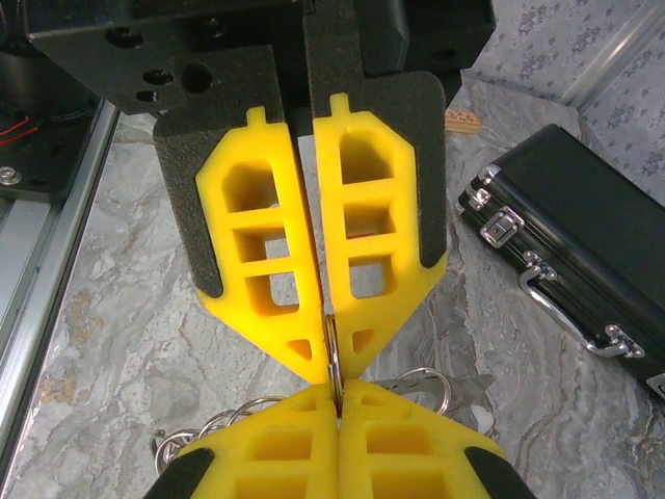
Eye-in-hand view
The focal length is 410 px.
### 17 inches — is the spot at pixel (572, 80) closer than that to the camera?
no

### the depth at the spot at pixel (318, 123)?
79 millimetres

